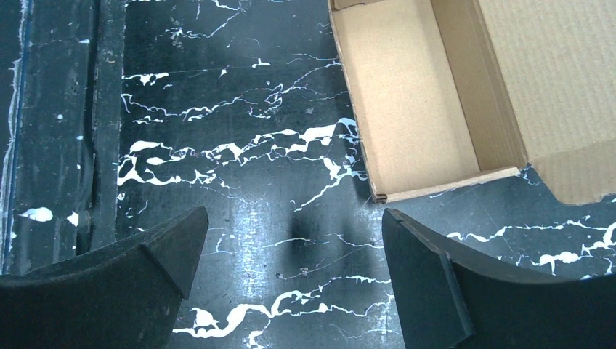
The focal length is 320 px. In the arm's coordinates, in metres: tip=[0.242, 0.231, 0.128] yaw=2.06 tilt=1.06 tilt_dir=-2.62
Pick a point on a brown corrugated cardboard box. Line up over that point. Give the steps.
Brown corrugated cardboard box: pixel (480, 76)
Going straight down, the gripper lands at: (305, 224)
Error right in the image ≈ 0.135 m
Error up in the image ≈ 0.106 m
Image right, in the arm's axes = (cos(yaw), sin(yaw)) = (cos(2.06), sin(2.06)) = (-0.470, 0.883)
Image up, in the arm's axes = (-sin(yaw), cos(yaw)) = (-0.883, -0.470)
Move = error right × image right + error up × image up = 0.135 × (-0.470, 0.883) + 0.106 × (-0.883, -0.470) = (-0.157, 0.069) m
Target = tip + move = (0.242, 0.231) + (-0.157, 0.069) = (0.085, 0.300) m
Distance to move = √((-0.157)² + 0.069²) = 0.171 m
Lined up before moving (within 0.02 m)? 0.171 ≥ 0.02, so no
